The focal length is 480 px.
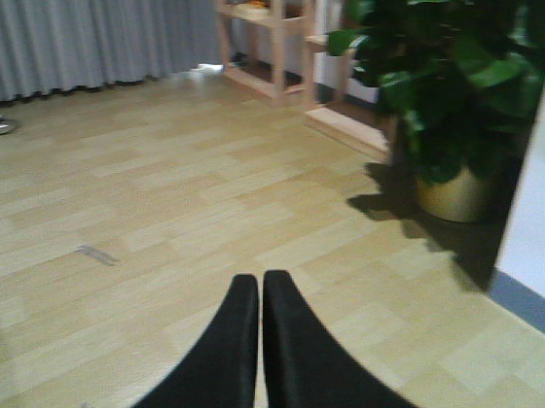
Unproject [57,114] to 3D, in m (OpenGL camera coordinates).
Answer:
(-1.227, 0.516, -2.724)

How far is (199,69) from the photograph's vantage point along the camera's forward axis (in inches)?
138.17

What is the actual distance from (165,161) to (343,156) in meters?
0.836

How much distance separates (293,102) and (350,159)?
77.7 centimetres

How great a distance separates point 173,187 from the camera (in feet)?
6.612

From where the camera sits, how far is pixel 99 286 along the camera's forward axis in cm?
149.2

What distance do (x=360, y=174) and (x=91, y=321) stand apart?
4.186ft

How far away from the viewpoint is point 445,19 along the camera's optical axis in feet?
4.561

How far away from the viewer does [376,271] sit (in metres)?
1.583

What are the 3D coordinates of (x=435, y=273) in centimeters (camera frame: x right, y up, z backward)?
(52.1, -22.2, -157.7)

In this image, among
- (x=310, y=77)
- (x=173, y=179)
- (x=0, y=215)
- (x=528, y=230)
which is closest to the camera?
(x=528, y=230)

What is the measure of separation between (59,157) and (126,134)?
14.43 inches

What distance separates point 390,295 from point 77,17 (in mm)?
2413

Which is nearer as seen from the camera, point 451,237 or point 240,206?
point 451,237

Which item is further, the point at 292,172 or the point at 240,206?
the point at 292,172

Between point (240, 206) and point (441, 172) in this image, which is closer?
point (441, 172)

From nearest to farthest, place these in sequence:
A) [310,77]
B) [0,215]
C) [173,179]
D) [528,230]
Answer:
[528,230] < [0,215] < [173,179] < [310,77]

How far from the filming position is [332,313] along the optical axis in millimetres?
1416

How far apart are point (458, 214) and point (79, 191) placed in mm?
1485

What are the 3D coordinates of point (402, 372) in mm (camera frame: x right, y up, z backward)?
(325, -422, -1245)

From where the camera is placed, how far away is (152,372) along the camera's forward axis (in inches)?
48.18

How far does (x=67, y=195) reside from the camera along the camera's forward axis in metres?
1.954

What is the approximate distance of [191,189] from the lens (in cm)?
201.0
